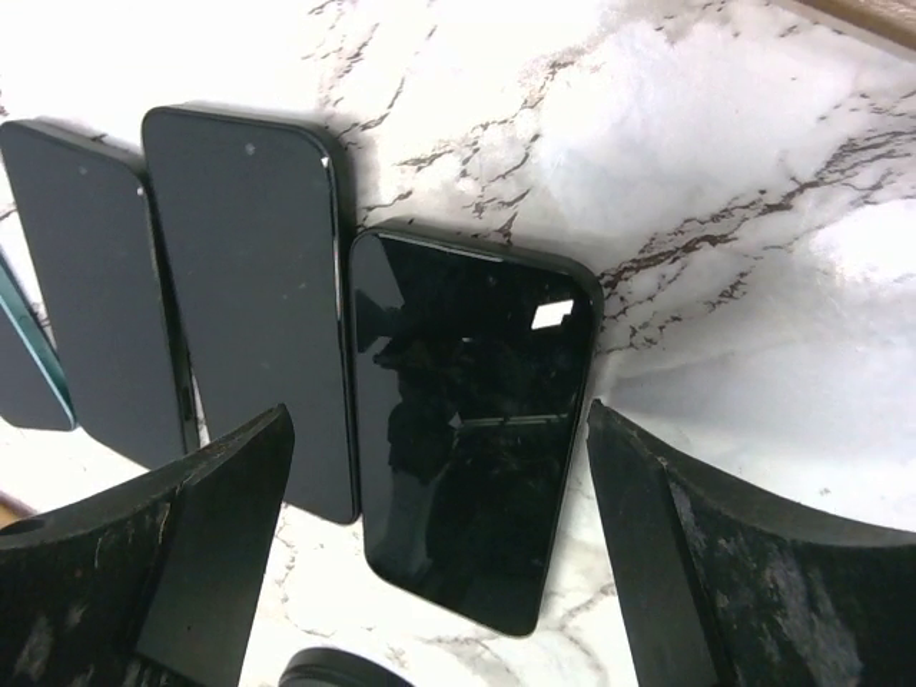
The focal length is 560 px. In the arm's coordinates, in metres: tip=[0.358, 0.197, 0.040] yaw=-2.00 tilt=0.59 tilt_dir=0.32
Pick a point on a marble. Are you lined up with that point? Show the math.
Marble: at (713, 150)
Spot straight below the gripper: (466, 390)
Gap right in the picture ≈ 0.055 m
Gap up in the picture ≈ 0.068 m
Picture right, in the arm's axes = (cos(yaw), sin(yaw)) = (cos(-2.00), sin(-2.00)) = (-0.416, -0.909)
Picture up, in the arm's axes = (-sin(yaw), cos(yaw)) = (0.909, -0.416)
Move = gap right × picture right + gap up × picture up = 0.055 × (-0.416, -0.909) + 0.068 × (0.909, -0.416) = (0.039, -0.078) m
Target = tip + move = (0.358, 0.197) + (0.039, -0.078) = (0.397, 0.119) m
Distance to move = √(0.039² + (-0.078)²) = 0.087 m
Lined up (within 0.02 m)? 0.087 ≥ 0.02, so no
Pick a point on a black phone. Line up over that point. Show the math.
Black phone: at (80, 196)
Spot straight below the gripper: (466, 390)
Gap right in the picture ≈ -0.140 m
Gap up in the picture ≈ 0.047 m
Picture right, in the arm's axes = (cos(yaw), sin(yaw)) = (cos(-2.00), sin(-2.00)) = (-0.416, -0.909)
Picture up, in the arm's axes = (-sin(yaw), cos(yaw)) = (0.909, -0.416)
Move = gap right × picture right + gap up × picture up = -0.140 × (-0.416, -0.909) + 0.047 × (0.909, -0.416) = (0.101, 0.108) m
Target = tip + move = (0.358, 0.197) + (0.101, 0.108) = (0.459, 0.305) m
Distance to move = √(0.101² + 0.108²) = 0.148 m
Lined up before the move (within 0.02 m)? 0.148 ≥ 0.02, so no
